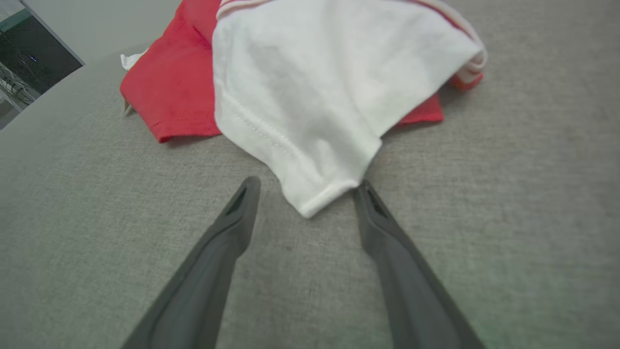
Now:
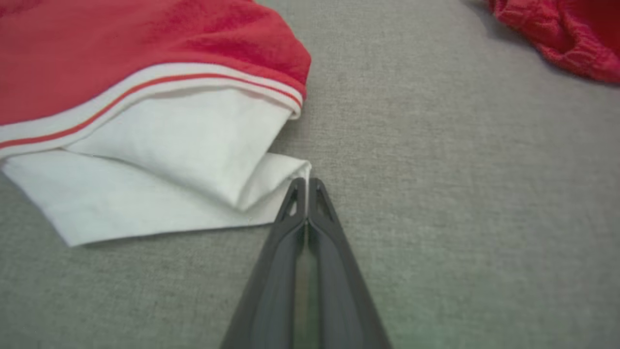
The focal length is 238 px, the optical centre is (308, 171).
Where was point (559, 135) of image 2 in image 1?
out of view
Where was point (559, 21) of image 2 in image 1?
out of view
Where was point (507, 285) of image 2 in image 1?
out of view
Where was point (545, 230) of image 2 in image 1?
out of view
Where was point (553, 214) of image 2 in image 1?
out of view
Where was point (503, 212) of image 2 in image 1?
out of view
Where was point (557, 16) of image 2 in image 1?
out of view
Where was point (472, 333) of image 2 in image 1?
out of view
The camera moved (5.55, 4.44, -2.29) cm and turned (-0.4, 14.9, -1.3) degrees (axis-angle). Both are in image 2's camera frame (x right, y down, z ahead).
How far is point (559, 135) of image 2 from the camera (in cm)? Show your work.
In image 1: out of view, so can't triangulate
Depth by eye ~ 11.5 cm
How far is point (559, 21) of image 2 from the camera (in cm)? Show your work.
In image 1: out of view, so can't triangulate
Depth by eye ~ 14.2 cm
